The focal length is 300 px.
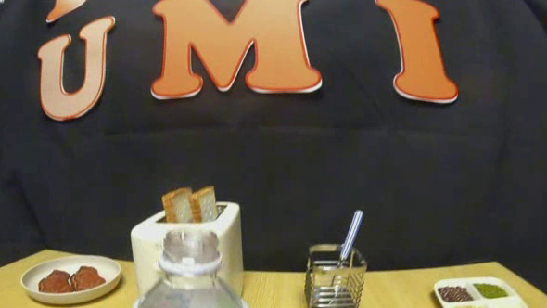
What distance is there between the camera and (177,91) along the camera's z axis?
570mm

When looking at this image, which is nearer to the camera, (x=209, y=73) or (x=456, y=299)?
(x=456, y=299)

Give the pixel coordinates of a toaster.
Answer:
(228,232)

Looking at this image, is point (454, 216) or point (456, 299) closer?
point (456, 299)

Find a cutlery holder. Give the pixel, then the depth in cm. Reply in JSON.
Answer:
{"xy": [336, 287], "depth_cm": 33.1}

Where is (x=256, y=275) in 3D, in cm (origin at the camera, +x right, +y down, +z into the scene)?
(-2.1, 21.7, 44.0)

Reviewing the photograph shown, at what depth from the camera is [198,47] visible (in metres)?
0.567

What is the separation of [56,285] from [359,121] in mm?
601

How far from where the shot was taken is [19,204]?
64.2 centimetres

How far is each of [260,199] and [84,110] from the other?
1.544ft

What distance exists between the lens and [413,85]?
1.742 feet

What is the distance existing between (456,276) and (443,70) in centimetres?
44.2

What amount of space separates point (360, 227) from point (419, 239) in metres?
0.131

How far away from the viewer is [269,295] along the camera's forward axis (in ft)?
1.239

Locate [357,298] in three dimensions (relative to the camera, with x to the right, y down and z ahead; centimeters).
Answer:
(11.3, 19.3, 32.5)

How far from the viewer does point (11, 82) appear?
26.18 inches

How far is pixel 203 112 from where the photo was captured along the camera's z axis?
56.6cm

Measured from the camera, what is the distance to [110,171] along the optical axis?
0.594 meters

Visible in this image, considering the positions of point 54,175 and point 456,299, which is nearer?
point 456,299
